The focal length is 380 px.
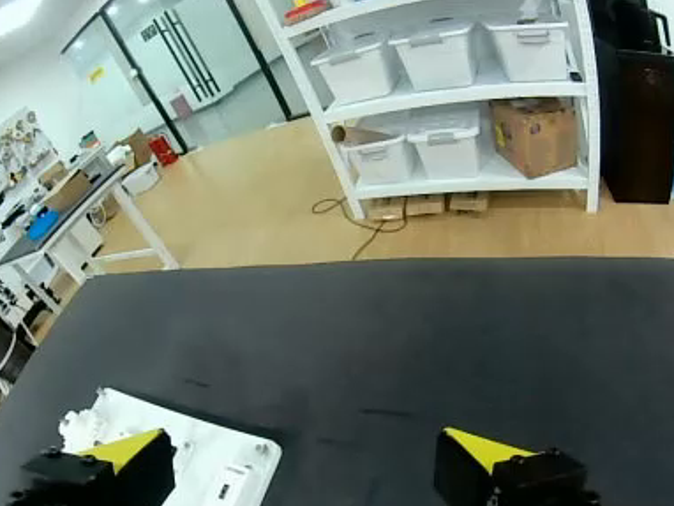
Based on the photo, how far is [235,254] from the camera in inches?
74.54

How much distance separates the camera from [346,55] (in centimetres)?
133.0

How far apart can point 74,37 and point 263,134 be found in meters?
2.517

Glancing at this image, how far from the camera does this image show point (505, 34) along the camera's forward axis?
99.9 centimetres

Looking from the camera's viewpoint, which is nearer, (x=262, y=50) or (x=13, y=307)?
(x=13, y=307)

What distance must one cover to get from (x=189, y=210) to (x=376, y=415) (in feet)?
8.537

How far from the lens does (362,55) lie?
1315 millimetres

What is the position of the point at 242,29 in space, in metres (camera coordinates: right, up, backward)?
(-0.739, 1.892, -2.628)

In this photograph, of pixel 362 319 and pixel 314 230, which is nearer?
pixel 362 319

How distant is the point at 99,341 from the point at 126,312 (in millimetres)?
68

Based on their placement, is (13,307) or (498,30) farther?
(13,307)

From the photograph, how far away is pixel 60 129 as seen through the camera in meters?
3.141

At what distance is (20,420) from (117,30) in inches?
147.68

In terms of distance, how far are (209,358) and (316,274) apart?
16.1cm

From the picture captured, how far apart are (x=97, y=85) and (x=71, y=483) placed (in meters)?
4.472

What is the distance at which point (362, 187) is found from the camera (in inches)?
67.06

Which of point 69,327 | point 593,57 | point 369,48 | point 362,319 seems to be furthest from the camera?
point 369,48

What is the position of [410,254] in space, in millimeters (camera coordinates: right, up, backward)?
(288, -3, -1458)

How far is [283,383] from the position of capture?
336mm

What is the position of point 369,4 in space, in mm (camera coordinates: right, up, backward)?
(127, 924, -1148)

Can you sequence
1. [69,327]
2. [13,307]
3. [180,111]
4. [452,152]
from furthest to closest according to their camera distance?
[180,111]
[13,307]
[452,152]
[69,327]

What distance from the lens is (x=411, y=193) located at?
5.308 ft

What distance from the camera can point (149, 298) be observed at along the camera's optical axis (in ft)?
1.819
